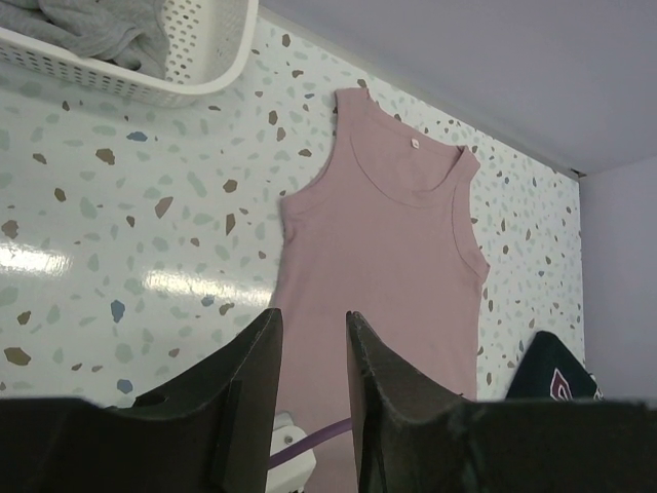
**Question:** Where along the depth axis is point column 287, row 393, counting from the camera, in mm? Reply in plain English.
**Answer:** Relative to the camera, point column 287, row 393 sits at a depth of 469 mm.

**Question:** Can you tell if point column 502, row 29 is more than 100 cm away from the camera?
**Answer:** No.

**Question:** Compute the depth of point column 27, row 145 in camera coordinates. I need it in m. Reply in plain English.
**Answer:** From the lens, point column 27, row 145 is about 0.373 m away.

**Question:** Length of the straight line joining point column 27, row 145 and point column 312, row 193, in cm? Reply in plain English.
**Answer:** Point column 27, row 145 and point column 312, row 193 are 30.3 cm apart.

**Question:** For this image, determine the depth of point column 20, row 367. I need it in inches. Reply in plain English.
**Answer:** Point column 20, row 367 is at a depth of 13.6 in.

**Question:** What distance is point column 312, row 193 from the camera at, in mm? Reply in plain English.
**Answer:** From the lens, point column 312, row 193 is about 524 mm away.

